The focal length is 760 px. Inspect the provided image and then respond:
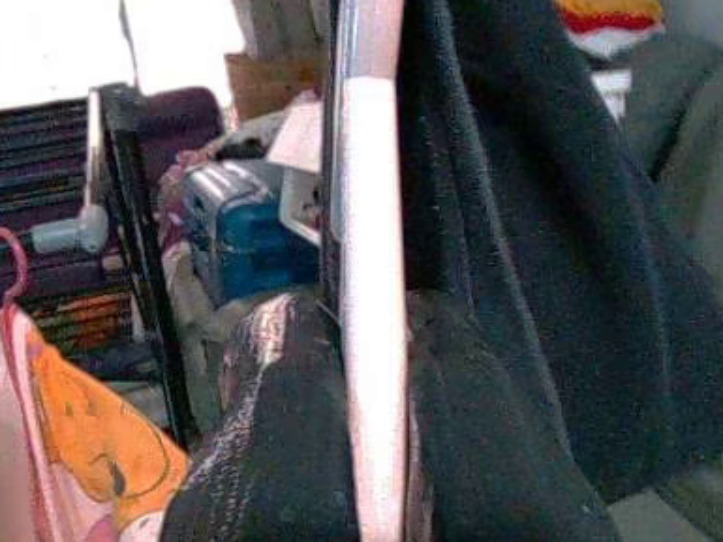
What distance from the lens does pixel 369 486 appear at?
70 millimetres

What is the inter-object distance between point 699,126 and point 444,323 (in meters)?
0.954

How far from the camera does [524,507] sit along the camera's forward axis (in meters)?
0.062

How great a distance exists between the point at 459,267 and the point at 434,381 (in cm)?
4.1

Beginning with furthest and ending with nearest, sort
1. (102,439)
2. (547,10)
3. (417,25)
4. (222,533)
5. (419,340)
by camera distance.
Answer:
(102,439) → (547,10) → (417,25) → (419,340) → (222,533)

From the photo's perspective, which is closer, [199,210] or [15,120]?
[15,120]

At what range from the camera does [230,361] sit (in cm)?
8.0

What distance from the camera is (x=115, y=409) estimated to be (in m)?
0.581

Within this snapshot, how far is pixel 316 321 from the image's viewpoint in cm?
8.4

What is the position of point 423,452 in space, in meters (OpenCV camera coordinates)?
(0.005, 0.016, 0.067)

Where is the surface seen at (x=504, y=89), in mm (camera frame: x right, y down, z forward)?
(24, -31, 132)

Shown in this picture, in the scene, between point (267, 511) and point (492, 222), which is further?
point (492, 222)

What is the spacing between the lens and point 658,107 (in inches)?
38.29

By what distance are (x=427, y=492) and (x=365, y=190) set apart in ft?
0.118

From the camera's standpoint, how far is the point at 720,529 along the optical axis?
2.537 feet

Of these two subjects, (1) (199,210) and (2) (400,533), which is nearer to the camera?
(2) (400,533)

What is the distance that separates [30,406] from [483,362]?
1.922 ft

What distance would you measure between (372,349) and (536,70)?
76mm

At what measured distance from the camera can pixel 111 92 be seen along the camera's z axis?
1.029 m

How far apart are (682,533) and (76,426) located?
604mm

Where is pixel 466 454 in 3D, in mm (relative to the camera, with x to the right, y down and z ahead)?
(9, 16, 65)

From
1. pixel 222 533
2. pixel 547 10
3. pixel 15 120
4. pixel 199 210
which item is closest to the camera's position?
pixel 222 533

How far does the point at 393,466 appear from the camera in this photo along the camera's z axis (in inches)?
2.79
